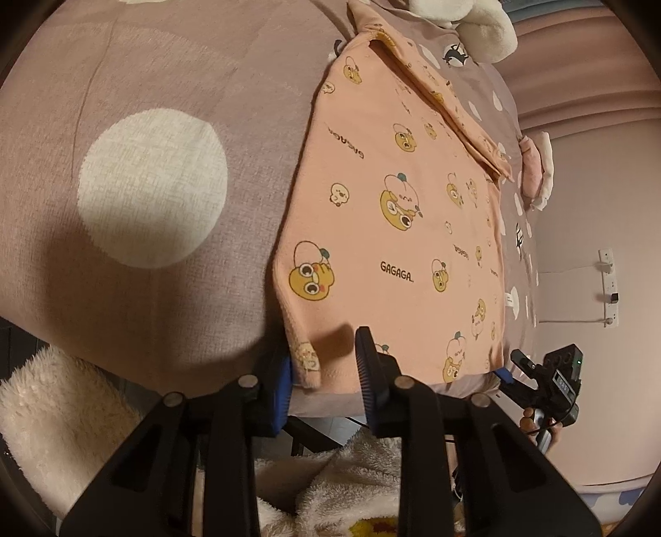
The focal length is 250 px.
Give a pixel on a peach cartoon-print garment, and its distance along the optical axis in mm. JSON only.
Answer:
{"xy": [396, 231], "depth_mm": 152}

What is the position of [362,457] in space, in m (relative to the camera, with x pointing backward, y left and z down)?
(-0.282, -0.044, 0.263)

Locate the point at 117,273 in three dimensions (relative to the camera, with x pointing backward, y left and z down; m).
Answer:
(-0.064, 0.073, 0.001)

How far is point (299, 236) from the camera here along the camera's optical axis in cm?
10.8

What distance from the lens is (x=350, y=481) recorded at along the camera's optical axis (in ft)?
0.73

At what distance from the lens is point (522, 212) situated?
0.63 metres

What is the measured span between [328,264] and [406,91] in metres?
0.22

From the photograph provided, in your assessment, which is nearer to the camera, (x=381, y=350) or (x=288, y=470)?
(x=381, y=350)

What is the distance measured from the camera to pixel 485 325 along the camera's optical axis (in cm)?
25.5

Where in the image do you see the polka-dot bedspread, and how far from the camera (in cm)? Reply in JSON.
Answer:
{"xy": [157, 123], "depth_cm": 7.2}

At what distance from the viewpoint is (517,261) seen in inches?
17.63

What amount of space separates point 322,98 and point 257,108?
0.153ft

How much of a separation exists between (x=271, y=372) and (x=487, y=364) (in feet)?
0.97

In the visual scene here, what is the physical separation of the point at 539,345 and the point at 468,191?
3.724ft

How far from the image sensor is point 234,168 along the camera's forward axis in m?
0.09

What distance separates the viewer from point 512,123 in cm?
58.4

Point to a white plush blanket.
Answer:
(474, 20)

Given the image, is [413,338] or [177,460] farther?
[413,338]

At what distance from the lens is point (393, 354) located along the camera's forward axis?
14.3cm
